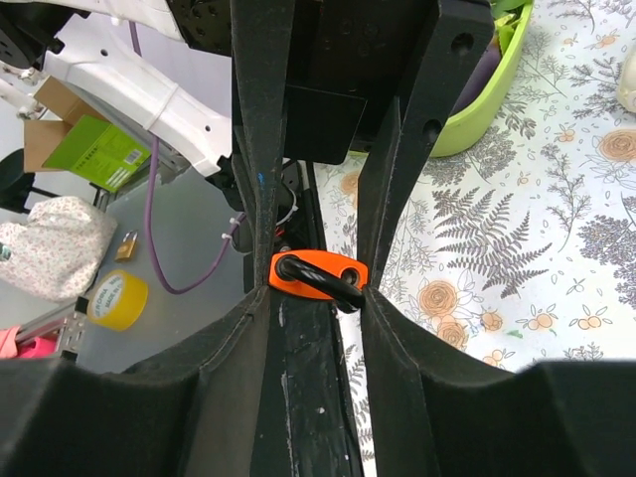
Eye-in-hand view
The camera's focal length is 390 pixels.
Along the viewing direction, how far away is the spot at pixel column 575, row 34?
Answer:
18.8 inches
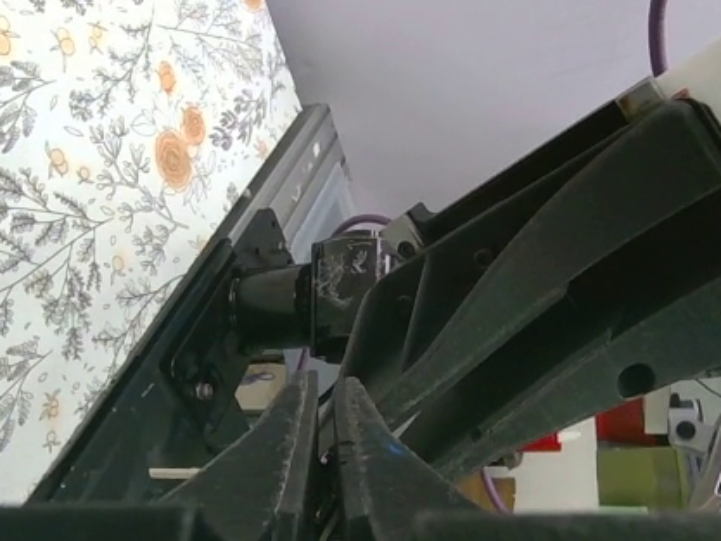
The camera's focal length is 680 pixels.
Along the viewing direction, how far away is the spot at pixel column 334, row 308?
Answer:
17.4 inches
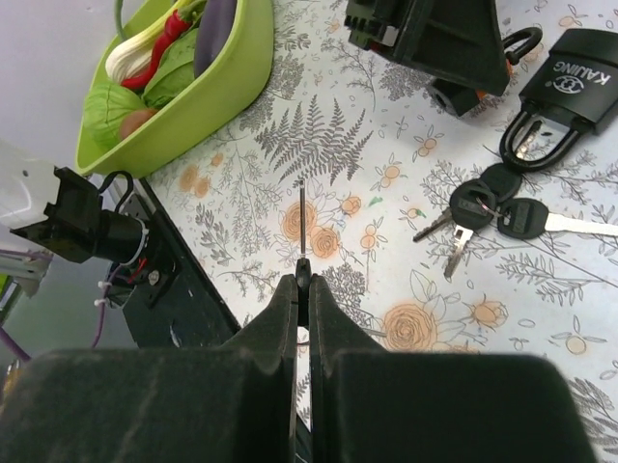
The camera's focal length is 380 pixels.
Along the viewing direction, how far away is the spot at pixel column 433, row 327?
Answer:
10.0 inches
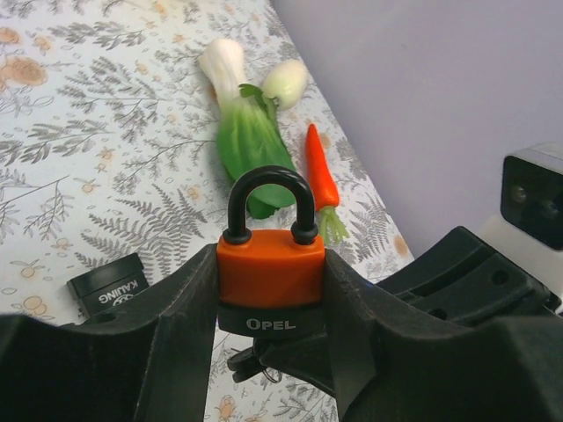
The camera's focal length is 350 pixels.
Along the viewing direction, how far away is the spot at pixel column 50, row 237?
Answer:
11.2 inches
